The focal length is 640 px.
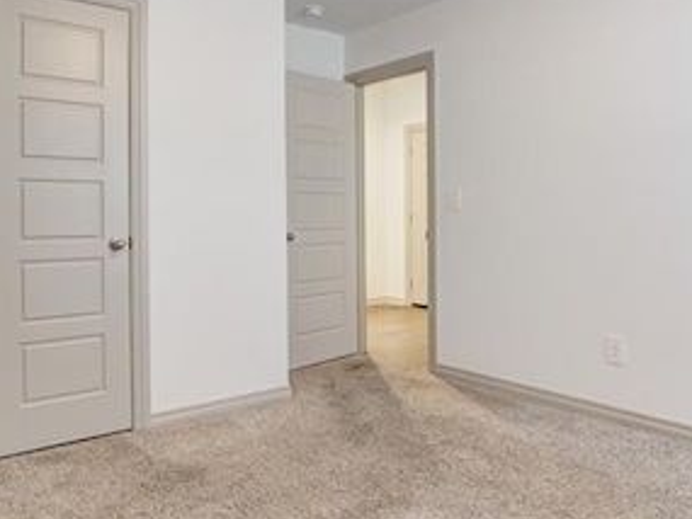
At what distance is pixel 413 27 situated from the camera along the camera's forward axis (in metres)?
4.14

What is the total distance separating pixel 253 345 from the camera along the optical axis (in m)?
3.51

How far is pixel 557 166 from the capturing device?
134 inches

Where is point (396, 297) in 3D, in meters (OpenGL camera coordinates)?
(0.62, -0.43, -7.77)

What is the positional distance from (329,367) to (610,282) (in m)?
1.95

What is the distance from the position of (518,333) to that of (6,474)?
2577mm

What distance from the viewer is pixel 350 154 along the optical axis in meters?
4.63

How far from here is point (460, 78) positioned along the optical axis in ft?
12.6

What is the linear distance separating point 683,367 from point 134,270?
2570 mm

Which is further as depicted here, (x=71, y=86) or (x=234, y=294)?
(x=234, y=294)

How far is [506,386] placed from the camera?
3688 mm

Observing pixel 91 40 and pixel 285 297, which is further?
pixel 285 297

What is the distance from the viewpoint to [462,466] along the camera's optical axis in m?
2.64

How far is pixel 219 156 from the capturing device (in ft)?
10.9

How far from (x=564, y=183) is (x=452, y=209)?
78 cm

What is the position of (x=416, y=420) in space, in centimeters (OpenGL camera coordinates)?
(35, -79, -324)

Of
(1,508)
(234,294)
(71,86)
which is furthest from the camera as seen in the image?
(234,294)

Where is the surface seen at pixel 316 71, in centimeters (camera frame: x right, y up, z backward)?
(-21, 136, -454)

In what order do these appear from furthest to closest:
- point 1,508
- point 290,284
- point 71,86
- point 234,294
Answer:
point 290,284 → point 234,294 → point 71,86 → point 1,508

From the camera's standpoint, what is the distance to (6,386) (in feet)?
8.89

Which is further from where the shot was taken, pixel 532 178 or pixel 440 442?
pixel 532 178

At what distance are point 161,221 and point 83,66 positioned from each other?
2.59 feet

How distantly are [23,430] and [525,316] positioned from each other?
2548 millimetres
